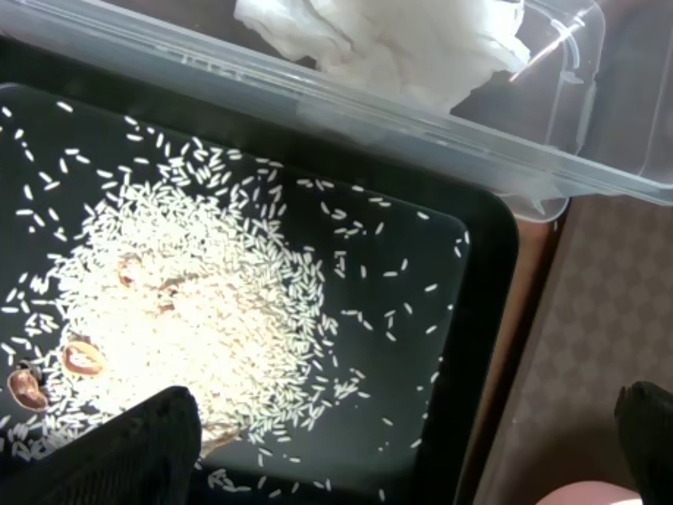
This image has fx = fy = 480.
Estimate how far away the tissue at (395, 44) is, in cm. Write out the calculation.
Physical span ≈ 12.8 cm
Edges: (271, 44), (522, 44)
Span in pixels = 522 - 271 = 251 px
Depth = focal length * physical span / span in pixels = 480 * 12.8 / 251 = 24.5 cm
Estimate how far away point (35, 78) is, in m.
0.217
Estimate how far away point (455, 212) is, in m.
0.263
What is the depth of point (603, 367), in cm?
28.6
